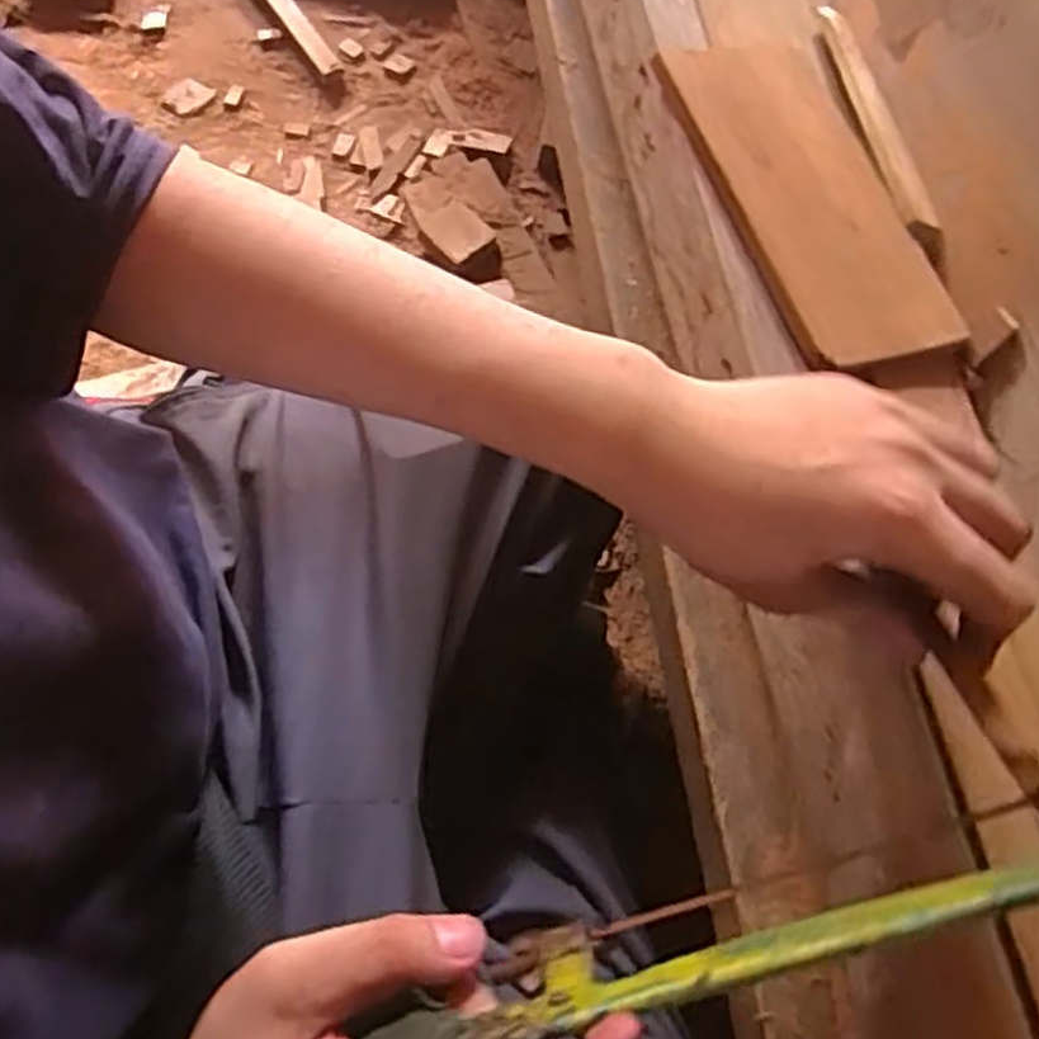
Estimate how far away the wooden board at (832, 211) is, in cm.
52.7
